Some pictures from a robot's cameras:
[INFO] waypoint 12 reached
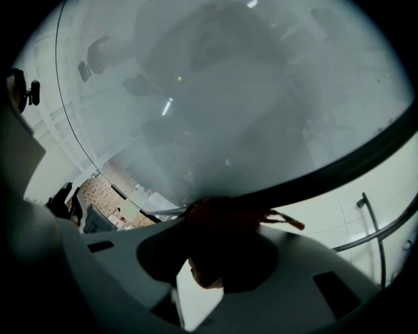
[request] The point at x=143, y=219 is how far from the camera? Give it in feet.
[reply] 6.6
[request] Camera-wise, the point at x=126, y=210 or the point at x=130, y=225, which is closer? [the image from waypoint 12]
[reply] point at x=126, y=210
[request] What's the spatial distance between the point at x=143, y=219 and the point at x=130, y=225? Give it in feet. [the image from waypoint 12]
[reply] 1.2
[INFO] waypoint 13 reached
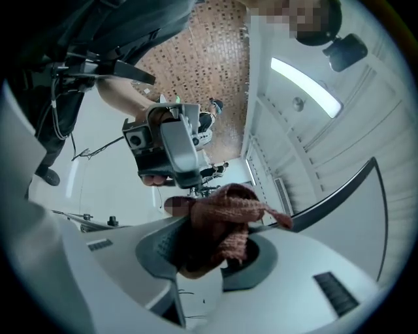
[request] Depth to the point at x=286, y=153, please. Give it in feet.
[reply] 6.1
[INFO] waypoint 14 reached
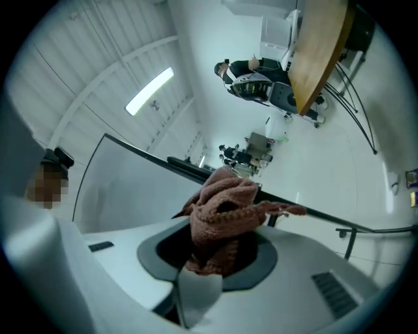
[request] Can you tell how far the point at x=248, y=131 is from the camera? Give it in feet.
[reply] 9.6
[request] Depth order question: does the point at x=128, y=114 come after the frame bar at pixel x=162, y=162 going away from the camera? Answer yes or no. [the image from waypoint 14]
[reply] Yes
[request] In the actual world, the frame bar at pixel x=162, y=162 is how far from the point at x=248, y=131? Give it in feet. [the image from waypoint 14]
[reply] 10.5
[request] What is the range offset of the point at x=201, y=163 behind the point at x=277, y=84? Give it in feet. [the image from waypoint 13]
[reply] 7.6
